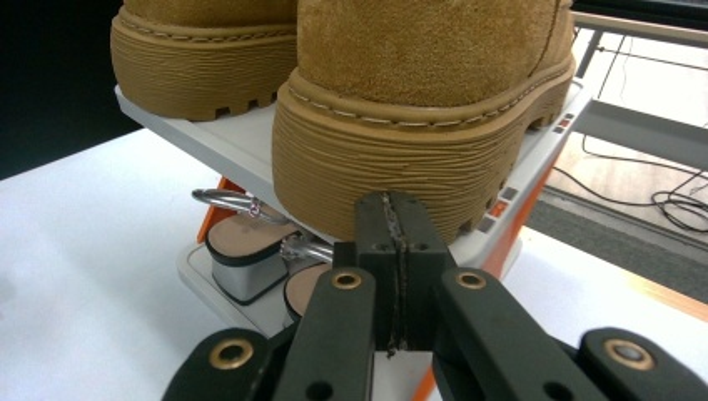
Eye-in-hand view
(1) I need to know which of the spot at x=177, y=358 and the spot at x=381, y=64 is farther from the camera. Answer in a sentence.
Solution: It's the spot at x=177, y=358.
(2) Tell me if the spot at x=531, y=174 is beyond 14 inches from the camera.
Solution: No
(3) Estimate how far from the lens the spot at x=511, y=147 is. Answer in a sentence.
Solution: It's about 5 inches away.
(4) Please identify which of the spot at x=146, y=192 and the spot at x=353, y=199 is nearest the camera. Answer in a sentence.
Solution: The nearer one is the spot at x=353, y=199.
(5) What's the depth of the spot at x=102, y=358 in this frame? Tell me briefly.
Solution: Approximately 10 inches.
(6) How far would I have to move to get from the spot at x=102, y=358 to the spot at x=146, y=192 in a straight line? Tell me briefly.
Solution: Estimated: 8 inches.
